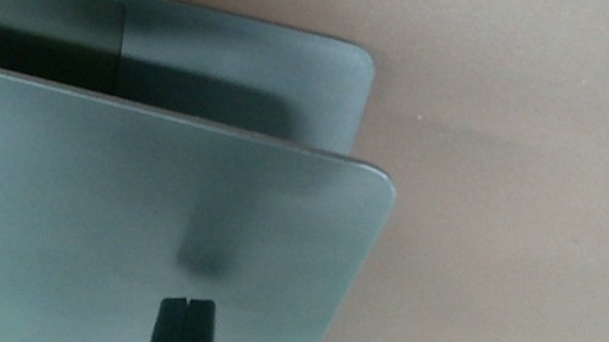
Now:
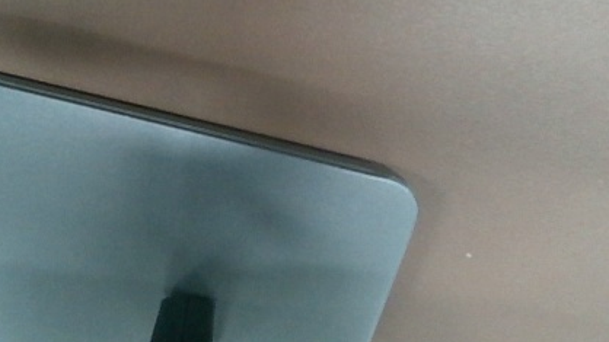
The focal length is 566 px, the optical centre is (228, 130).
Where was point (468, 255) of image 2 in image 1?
[417, 116]
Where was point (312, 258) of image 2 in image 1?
[291, 115]
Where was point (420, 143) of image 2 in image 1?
[376, 21]
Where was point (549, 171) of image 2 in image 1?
[480, 43]
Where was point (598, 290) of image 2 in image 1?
[521, 144]
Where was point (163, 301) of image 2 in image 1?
on the gripper
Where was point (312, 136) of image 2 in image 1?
[290, 17]
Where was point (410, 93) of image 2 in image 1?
out of view
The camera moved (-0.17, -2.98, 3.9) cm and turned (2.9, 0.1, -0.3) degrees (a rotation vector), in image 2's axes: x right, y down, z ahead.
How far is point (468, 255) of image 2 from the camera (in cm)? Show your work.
Match in image 1: (417, 116)
Lens distortion: small
Without the rotation = (417, 116) rotated by (-2.9, -0.1, 0.3) degrees = (416, 146)
Shift in y = 146 - 255 = -109 px
Pixels from centre = 146 - 130 = 16 px
Depth = (focal length * move down - pixels from centre * move ahead) / shift = (566 * (-2.98) - 16 * 3.9) / (-109) = (-1686.68 - 62.4) / (-109) = -1749.08 / (-109) = 16.0 cm
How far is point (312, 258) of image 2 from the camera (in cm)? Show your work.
Match in image 1: (291, 115)
Lens distortion: small
Without the rotation = (291, 115) rotated by (-2.9, -0.1, 0.3) degrees = (290, 144)
Shift in y = 144 - 258 = -114 px
Pixels from centre = 144 - 130 = 14 px
Depth = (focal length * move down - pixels from centre * move ahead) / shift = (566 * (-2.98) - 14 * 3.9) / (-114) = (-1686.68 - 54.6) / (-114) = -1741.28 / (-114) = 15.3 cm
